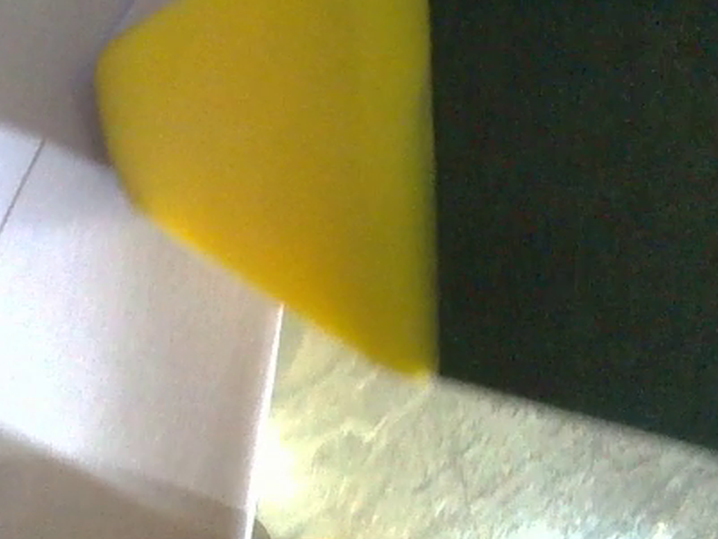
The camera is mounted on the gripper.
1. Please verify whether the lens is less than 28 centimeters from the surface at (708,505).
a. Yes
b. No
a
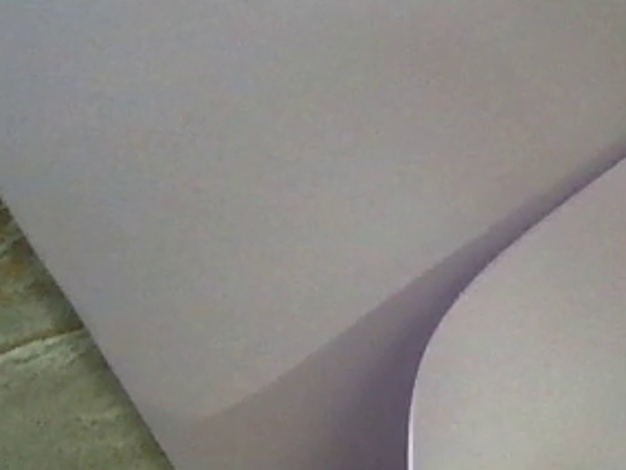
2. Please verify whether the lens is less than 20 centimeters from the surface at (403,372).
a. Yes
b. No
a
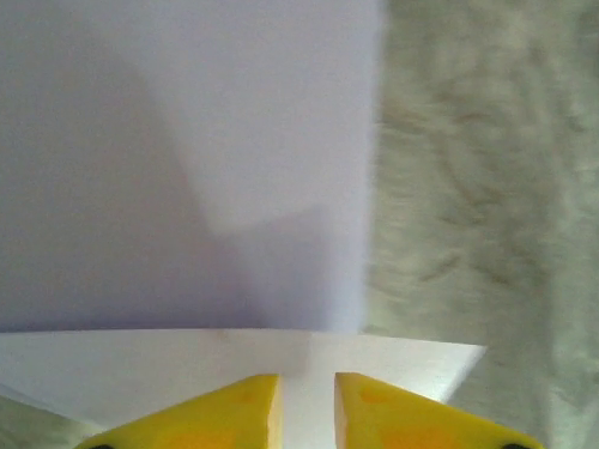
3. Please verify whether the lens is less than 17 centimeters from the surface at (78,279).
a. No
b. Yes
b
